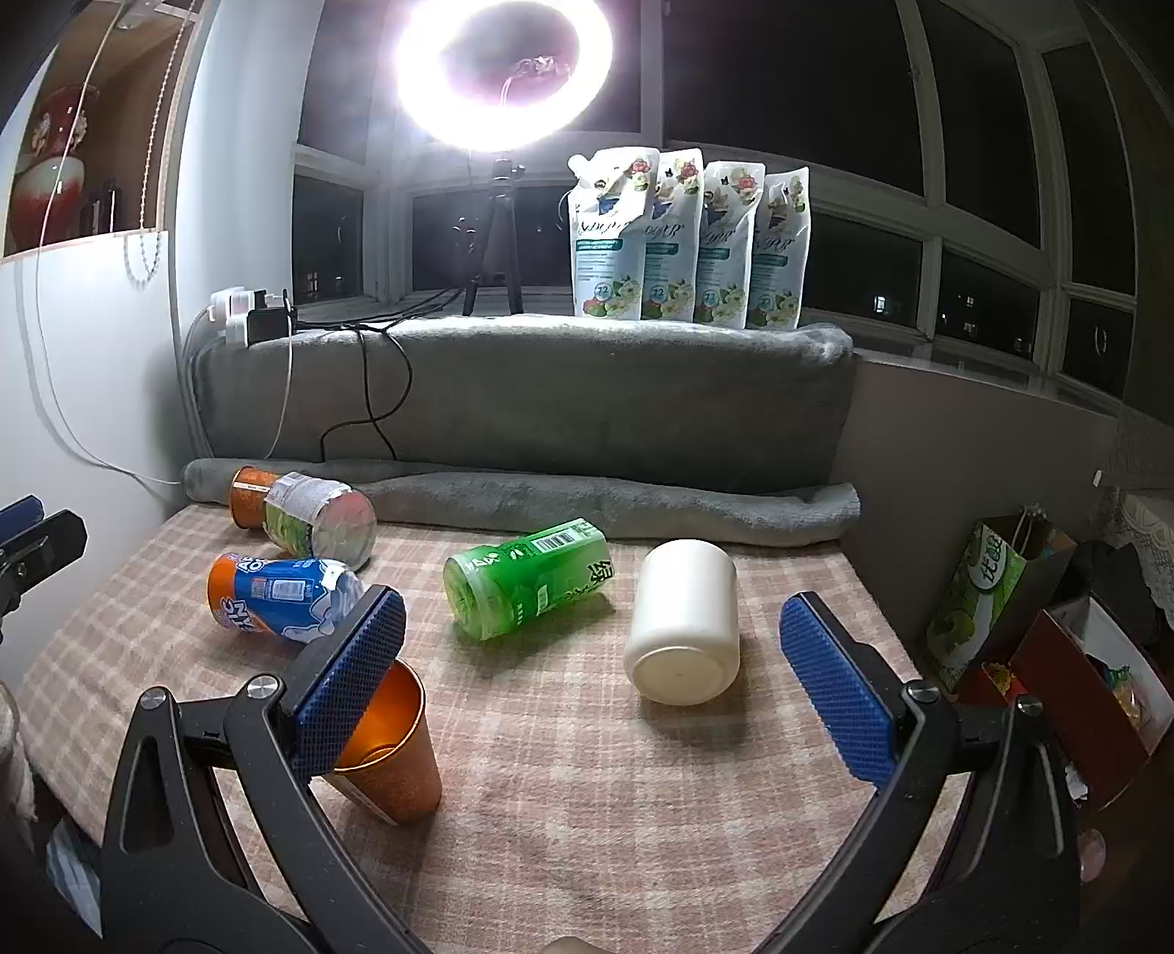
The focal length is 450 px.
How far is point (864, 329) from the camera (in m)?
1.09
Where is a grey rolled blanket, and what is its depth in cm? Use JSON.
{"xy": [588, 500], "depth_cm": 43.1}
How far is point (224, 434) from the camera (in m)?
0.48
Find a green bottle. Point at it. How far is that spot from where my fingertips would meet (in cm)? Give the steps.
Where the fingertips would meet: at (593, 588), depth: about 12.9 cm
Green bottle: at (529, 577), depth: about 30.3 cm
Ahead = object depth - fingertip depth = 30.3 - 12.9 = 17.4 cm
Right of the fingertips: about -4.3 cm
Down from the fingertips: about 4.1 cm
Straight-line distance = sqrt(ahead^2 + right^2 + down^2) = sqrt(17.4^2 + (-4.3)^2 + 4.1^2) = 18.4 cm
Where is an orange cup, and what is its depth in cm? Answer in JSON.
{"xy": [397, 749], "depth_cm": 14.5}
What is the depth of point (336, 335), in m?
0.43
